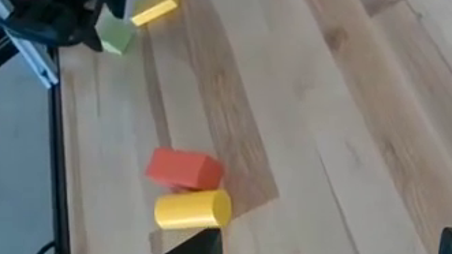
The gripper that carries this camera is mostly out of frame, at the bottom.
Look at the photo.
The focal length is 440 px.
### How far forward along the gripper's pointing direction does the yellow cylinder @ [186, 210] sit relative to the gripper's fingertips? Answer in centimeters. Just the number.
23.9

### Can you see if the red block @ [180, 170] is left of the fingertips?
Yes

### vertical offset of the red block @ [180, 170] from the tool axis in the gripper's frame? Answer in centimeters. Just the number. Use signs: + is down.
7.5

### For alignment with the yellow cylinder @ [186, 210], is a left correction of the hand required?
Yes

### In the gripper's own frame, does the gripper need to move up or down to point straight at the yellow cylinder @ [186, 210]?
down

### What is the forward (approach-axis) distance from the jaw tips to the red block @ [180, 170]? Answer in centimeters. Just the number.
26.3

